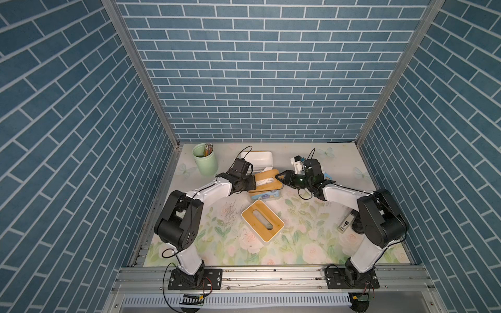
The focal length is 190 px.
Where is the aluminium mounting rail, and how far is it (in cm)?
(128, 281), 76.0 cm
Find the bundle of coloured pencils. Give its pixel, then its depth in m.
(208, 147), 0.958 m
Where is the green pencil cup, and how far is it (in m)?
(207, 165), 1.019 m
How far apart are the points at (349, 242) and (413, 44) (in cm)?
88.7
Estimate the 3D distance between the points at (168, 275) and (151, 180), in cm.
47.0
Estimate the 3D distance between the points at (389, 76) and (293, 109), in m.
0.48
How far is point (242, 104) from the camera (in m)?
1.05
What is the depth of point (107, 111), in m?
0.71
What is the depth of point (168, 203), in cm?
49.6
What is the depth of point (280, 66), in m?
0.90
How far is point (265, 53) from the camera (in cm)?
85.3
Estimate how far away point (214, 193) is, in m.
0.58
